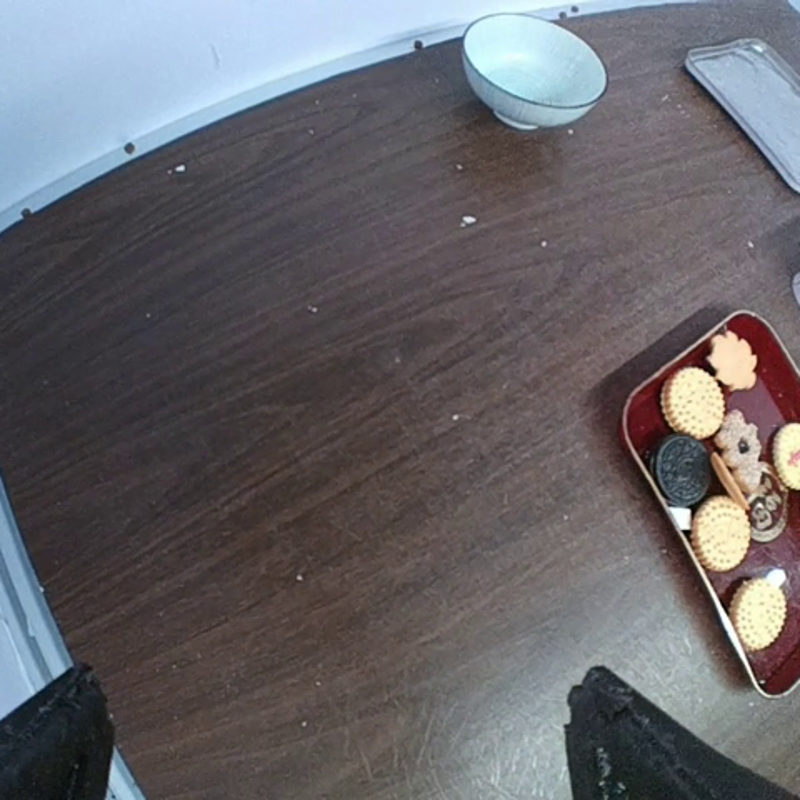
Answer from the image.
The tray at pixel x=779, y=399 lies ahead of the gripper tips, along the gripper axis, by 240 mm.
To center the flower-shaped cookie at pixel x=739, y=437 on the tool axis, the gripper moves 270 mm right and 54 mm down.
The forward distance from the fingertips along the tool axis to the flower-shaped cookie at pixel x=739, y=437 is 216 mm.
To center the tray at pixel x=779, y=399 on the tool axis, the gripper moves 325 mm right and 35 mm down.
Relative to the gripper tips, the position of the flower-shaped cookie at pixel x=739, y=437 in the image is higher.
